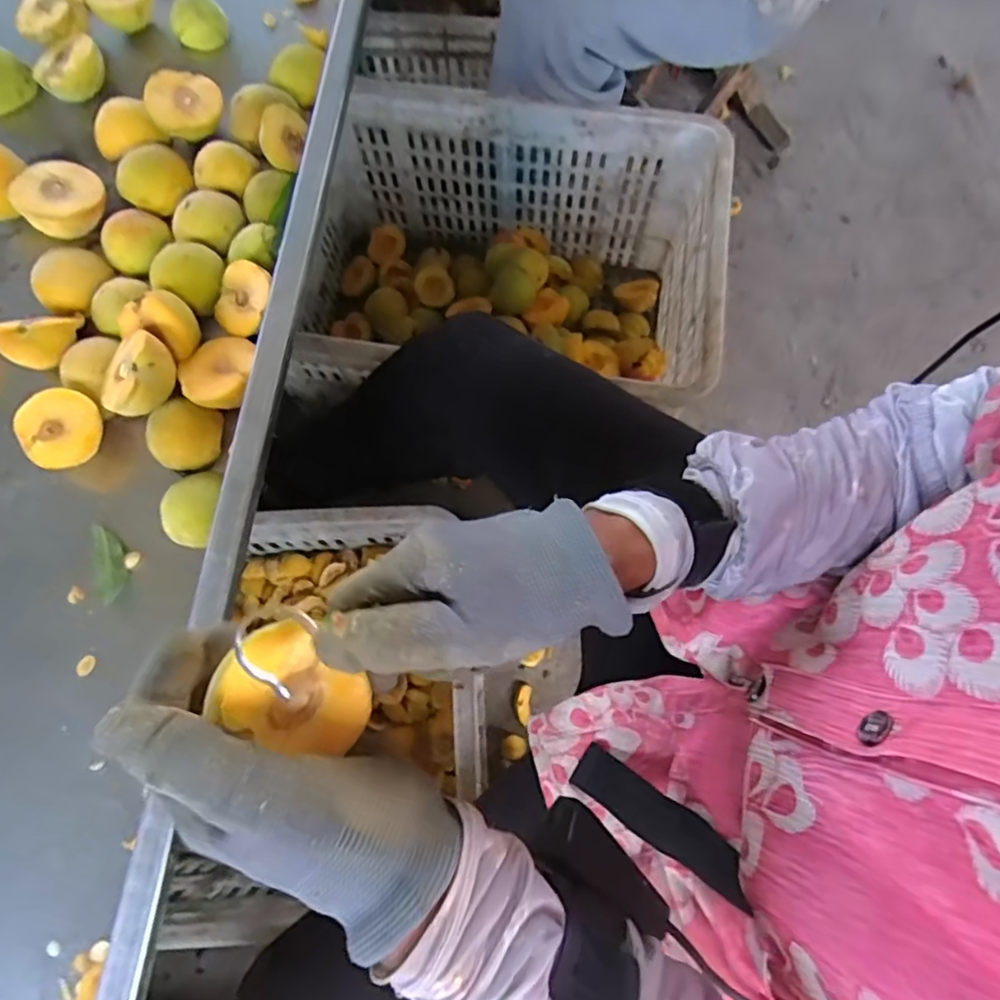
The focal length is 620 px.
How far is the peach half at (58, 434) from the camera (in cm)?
47.3
